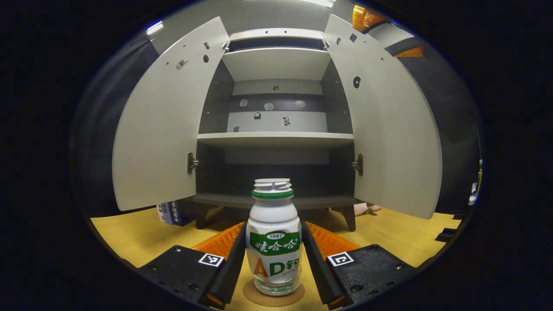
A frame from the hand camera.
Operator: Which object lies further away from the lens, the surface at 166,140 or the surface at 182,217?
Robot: The surface at 182,217
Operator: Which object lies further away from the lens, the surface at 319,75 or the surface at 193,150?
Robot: The surface at 319,75
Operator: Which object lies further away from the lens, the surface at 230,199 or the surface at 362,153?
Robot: The surface at 230,199
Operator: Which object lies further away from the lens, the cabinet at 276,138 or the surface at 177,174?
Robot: The cabinet at 276,138
